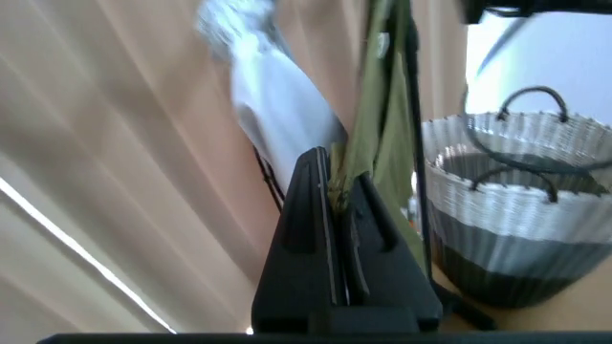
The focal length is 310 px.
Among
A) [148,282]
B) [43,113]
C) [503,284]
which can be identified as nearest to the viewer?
[43,113]

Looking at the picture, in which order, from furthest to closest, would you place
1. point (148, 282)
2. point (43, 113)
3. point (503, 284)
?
1. point (503, 284)
2. point (148, 282)
3. point (43, 113)

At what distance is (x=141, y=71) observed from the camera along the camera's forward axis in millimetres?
459

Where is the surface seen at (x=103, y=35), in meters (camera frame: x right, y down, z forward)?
(-0.268, -0.185, 0.416)

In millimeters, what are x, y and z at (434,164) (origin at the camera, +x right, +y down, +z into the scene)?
(338, -17, 780)

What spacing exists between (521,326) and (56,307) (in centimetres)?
108.3

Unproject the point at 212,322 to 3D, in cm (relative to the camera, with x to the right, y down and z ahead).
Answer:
(-21.3, 36.3, 73.7)

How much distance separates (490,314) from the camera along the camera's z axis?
2.905ft

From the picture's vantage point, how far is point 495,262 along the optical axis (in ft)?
2.544

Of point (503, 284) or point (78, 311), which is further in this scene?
point (503, 284)

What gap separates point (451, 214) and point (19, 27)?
860 millimetres

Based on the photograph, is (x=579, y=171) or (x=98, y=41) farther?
(x=579, y=171)

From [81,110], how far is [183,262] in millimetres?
339

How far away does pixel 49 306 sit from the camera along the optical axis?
1.569 ft

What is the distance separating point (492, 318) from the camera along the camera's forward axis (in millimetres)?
868

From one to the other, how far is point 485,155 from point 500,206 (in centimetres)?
22.2

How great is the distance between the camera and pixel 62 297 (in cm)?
48.5

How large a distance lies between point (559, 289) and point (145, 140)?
1003 mm

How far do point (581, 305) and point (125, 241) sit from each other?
114.3 centimetres

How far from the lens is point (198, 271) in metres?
0.661

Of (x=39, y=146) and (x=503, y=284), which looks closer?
(x=39, y=146)

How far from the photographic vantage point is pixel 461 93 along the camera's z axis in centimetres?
106.2

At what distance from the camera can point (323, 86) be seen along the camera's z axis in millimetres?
724
